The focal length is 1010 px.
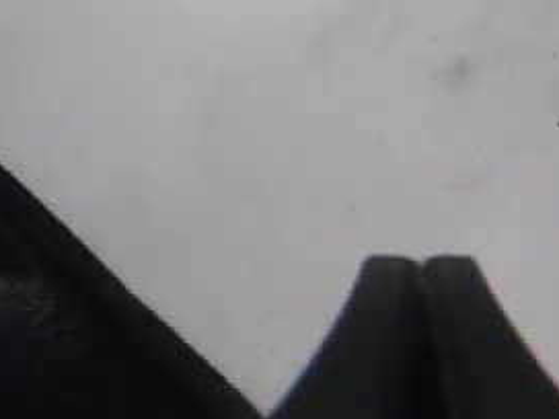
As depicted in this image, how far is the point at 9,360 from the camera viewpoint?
1.241 feet

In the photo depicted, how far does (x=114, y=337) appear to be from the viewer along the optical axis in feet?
1.146

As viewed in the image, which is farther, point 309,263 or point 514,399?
point 309,263

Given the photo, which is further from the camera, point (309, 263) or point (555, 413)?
point (309, 263)

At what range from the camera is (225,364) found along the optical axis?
330mm

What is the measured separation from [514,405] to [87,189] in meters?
0.299

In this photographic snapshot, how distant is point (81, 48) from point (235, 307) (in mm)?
115

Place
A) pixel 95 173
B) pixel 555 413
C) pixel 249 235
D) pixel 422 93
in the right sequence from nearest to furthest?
pixel 555 413 → pixel 422 93 → pixel 249 235 → pixel 95 173

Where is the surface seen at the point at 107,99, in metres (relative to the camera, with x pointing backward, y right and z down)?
(-0.365, -0.060, -0.039)

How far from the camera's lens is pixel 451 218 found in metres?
0.280

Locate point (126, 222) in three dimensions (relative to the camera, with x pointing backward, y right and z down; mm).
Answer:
(-359, -51, 4)

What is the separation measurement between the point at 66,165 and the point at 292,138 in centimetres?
10.1

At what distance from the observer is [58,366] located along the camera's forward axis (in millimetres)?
363

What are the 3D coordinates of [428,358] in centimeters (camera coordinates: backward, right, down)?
(-10.0, 1.4, 1.4)

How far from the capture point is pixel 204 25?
13.25 inches

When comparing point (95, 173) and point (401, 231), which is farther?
point (95, 173)

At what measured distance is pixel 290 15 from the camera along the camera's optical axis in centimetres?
31.4

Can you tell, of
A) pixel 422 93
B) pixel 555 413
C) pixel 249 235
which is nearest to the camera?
pixel 555 413

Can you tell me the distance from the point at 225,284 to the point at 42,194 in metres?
0.092

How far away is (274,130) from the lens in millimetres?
318

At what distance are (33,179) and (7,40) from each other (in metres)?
0.056

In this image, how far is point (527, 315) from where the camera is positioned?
26.7 centimetres

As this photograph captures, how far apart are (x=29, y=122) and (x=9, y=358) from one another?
0.083 m
